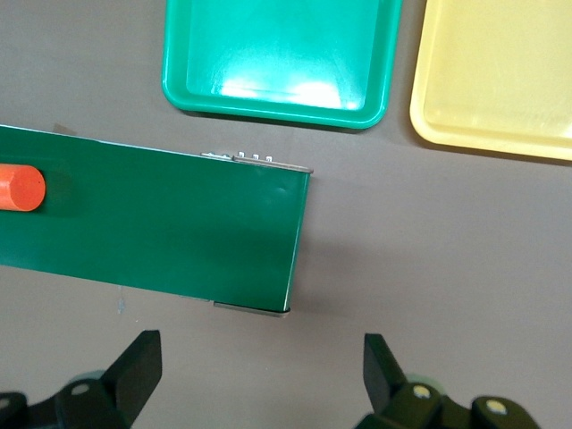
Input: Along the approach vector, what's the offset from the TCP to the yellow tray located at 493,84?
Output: About 0.245 metres, forward only.
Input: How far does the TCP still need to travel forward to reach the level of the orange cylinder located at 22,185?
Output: 0.180 metres or so.
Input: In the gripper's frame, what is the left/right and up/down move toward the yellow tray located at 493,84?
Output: Go 0.247 metres right and 0.182 metres up.
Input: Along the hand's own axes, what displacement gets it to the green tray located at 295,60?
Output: Shift 0.021 metres right, 0.211 metres up and 0.259 metres forward.
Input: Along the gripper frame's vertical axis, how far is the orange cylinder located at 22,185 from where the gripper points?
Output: It's 0.069 metres up in the gripper's frame.
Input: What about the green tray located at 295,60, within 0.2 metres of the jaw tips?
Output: no
